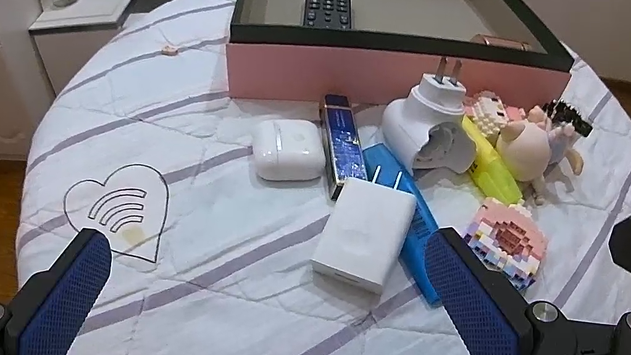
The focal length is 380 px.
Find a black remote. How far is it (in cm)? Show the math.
Position in the image: (328, 5)
Endpoints: (303, 4), (351, 7)
Apparent size = sqrt((351 - 303)^2 + (7 - 4)^2) = 48 px
Real size ≈ 4.4 cm
Depth = focal length * real size / apparent size = 380 * 4.4 / 48 = 34.8 cm
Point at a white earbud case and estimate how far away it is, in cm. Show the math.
Position in the image: (287, 149)
Endpoints: (252, 150), (323, 150)
Apparent size = 323 - 252 = 71 px
Real size ≈ 4.1 cm
Depth = focal length * real size / apparent size = 380 * 4.1 / 71 = 21.9 cm
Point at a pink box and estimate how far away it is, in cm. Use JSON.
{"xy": [397, 70], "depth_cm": 25.1}
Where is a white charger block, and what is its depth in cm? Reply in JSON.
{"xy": [365, 235], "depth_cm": 17.0}
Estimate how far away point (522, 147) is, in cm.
19.7
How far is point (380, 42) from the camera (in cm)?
23.9
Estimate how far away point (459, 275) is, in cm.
8.5
